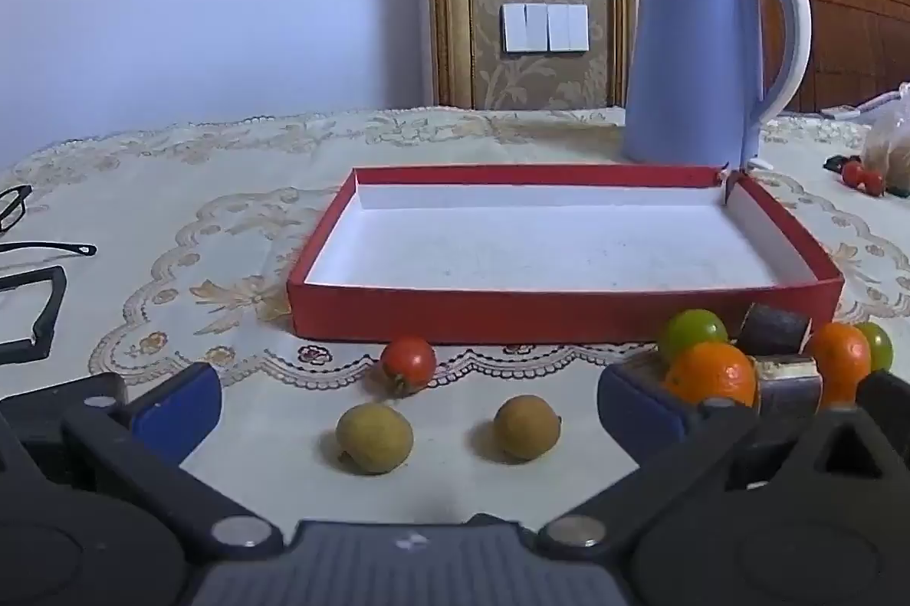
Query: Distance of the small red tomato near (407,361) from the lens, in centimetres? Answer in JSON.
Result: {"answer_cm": 25.3}
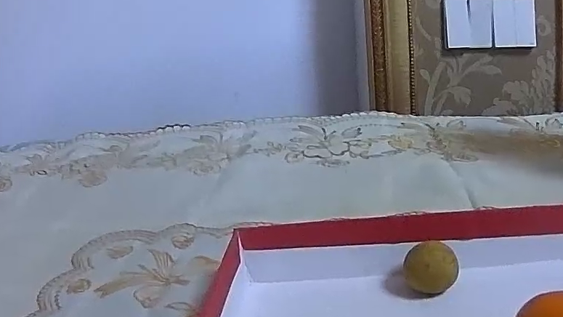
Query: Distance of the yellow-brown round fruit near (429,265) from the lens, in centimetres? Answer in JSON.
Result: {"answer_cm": 27.8}
